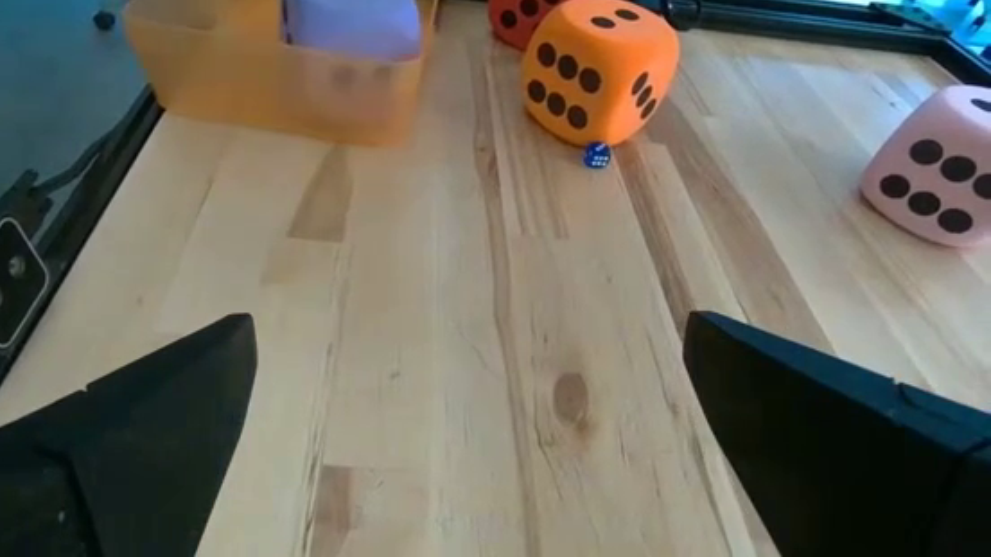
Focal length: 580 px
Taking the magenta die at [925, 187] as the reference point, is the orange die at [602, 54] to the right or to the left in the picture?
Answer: Left
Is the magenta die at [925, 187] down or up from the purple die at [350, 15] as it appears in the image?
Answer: Down
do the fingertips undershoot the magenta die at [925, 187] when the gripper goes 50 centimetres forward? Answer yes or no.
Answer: No
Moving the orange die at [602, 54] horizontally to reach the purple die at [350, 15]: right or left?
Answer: Left
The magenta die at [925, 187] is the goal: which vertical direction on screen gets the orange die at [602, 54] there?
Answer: Down
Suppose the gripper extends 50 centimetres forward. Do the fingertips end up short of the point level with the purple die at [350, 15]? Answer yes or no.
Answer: No
